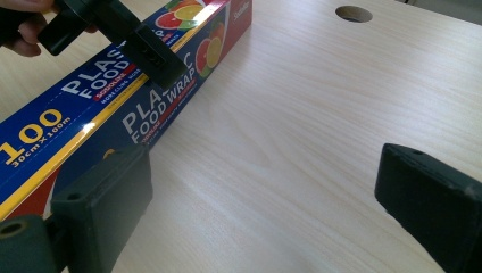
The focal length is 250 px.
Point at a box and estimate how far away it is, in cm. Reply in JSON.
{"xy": [105, 110], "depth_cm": 14.5}
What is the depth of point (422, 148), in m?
0.20
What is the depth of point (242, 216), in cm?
15.9
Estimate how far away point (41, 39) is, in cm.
15.2
